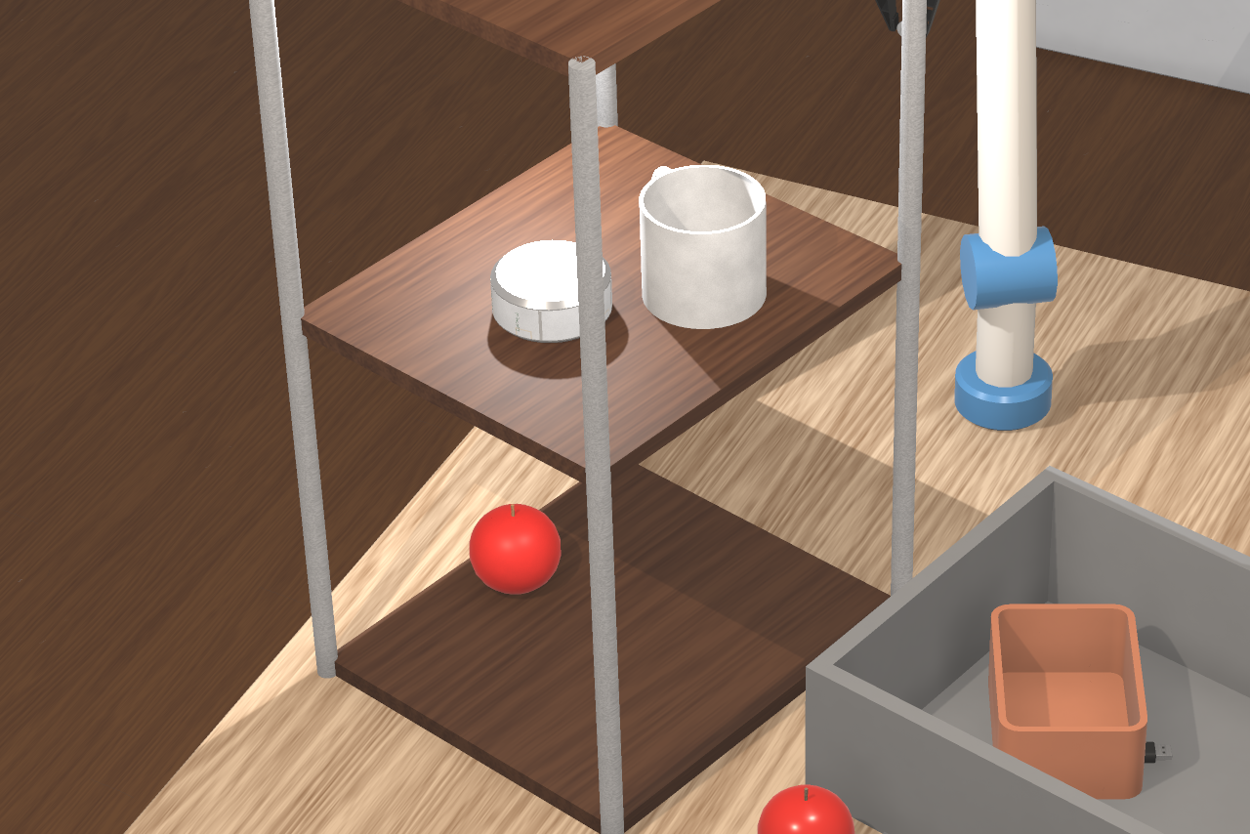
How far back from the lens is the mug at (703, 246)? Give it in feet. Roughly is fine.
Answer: 8
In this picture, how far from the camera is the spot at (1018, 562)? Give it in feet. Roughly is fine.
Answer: 9
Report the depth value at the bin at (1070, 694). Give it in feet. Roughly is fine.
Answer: 9
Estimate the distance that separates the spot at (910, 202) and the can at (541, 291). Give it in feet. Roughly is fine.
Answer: 1
